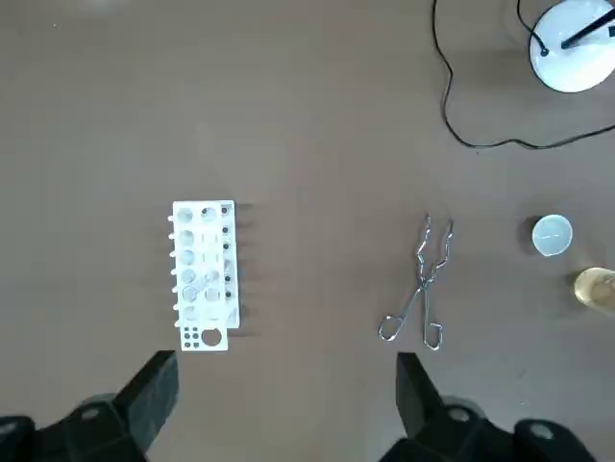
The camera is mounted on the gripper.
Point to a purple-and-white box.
I don't see a purple-and-white box.

